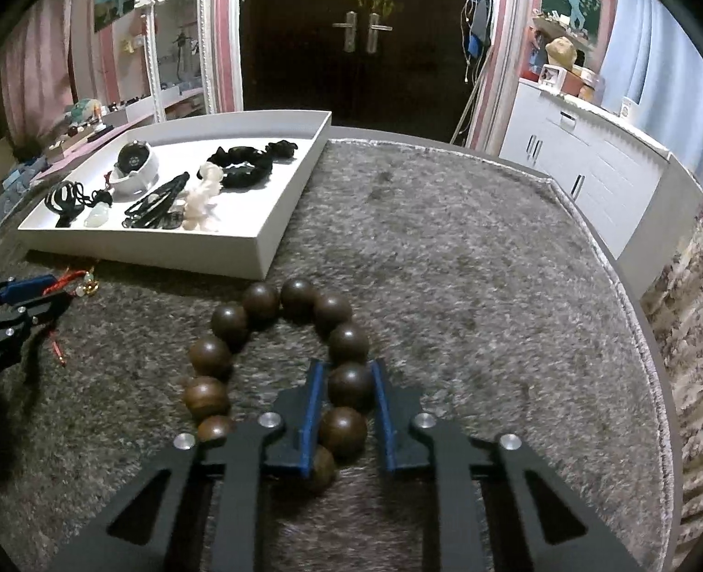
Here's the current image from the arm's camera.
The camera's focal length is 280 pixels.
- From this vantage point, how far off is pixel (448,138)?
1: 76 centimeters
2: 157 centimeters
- 2: 157 centimeters
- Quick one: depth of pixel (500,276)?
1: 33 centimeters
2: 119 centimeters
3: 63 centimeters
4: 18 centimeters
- 4: 18 centimeters
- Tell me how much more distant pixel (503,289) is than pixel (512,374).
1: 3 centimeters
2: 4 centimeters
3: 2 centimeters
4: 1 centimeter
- 2: 4 centimeters
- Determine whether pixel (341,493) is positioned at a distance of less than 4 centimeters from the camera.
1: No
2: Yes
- 1: No
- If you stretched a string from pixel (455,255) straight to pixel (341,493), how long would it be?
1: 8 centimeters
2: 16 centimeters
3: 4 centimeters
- 2: 16 centimeters
